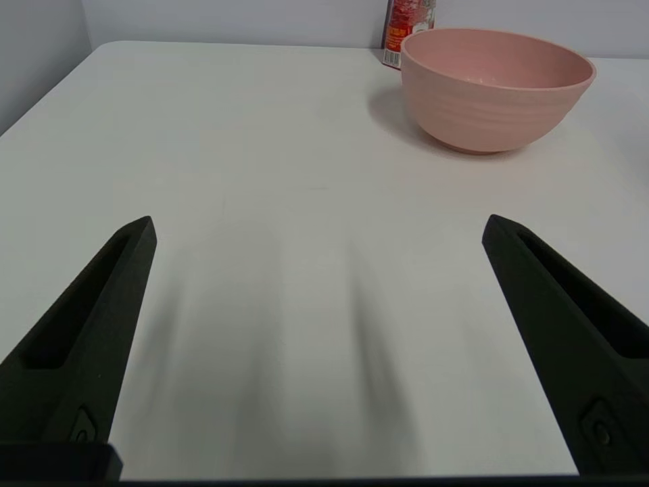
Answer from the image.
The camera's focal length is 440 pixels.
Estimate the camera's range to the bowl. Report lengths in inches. That's 11.9 inches.
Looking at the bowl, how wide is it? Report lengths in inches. Around 5.0 inches across.
